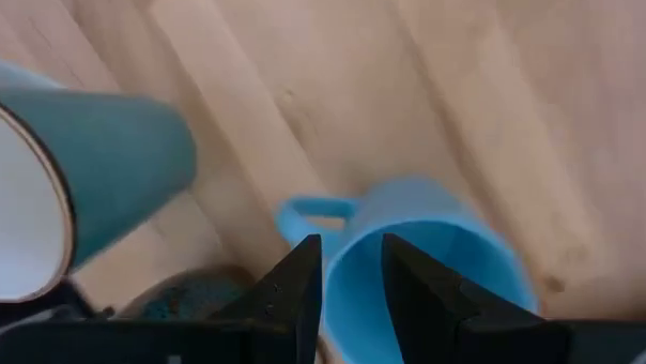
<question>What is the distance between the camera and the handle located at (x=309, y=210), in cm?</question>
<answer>23.7 cm</answer>
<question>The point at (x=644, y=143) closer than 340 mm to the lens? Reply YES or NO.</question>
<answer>YES</answer>
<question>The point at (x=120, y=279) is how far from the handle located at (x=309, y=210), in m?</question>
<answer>0.176 m</answer>
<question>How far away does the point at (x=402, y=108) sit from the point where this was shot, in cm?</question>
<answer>21.4 cm</answer>
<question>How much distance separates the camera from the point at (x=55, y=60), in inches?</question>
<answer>9.6 in</answer>
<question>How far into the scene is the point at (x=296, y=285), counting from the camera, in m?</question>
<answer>0.071 m</answer>
